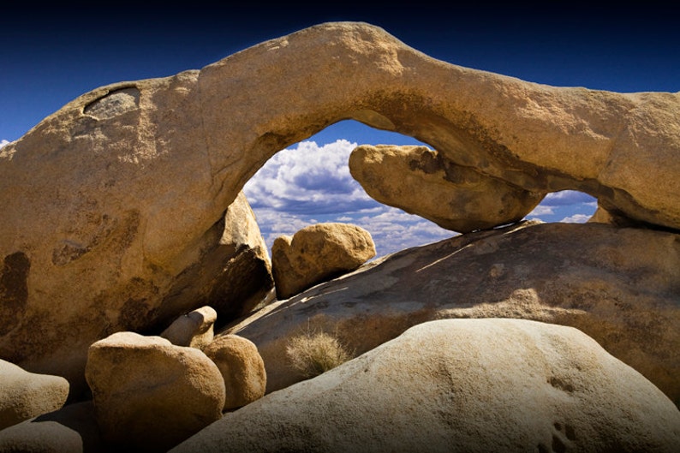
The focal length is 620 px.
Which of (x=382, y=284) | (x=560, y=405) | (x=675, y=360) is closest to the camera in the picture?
(x=560, y=405)

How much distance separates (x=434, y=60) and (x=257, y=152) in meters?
2.22

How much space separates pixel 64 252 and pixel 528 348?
182 inches

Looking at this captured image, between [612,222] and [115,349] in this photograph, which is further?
[612,222]

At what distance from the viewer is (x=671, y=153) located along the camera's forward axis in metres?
6.45

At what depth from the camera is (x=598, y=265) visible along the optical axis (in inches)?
256

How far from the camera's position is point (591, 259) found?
21.6ft

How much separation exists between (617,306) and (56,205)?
18.6ft

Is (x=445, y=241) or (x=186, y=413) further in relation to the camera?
(x=445, y=241)

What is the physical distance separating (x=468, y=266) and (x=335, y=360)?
214 centimetres

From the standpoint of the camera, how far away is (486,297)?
20.7 feet

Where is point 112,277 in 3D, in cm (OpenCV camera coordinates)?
(-235, 52, 643)

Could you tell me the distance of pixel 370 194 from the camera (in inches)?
325

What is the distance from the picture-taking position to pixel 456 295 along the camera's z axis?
21.3ft

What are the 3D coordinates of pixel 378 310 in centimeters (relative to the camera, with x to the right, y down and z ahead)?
(40, 87, 642)

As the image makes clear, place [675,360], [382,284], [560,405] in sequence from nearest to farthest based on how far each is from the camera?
1. [560,405]
2. [675,360]
3. [382,284]

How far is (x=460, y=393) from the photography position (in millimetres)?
3389

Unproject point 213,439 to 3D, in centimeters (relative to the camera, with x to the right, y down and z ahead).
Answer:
(-65, 109, 319)

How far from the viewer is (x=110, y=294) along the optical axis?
6516 millimetres

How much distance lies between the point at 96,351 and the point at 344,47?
13.5ft

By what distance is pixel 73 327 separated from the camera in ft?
21.1

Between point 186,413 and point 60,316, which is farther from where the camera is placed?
point 60,316

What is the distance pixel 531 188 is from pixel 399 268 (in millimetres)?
1817
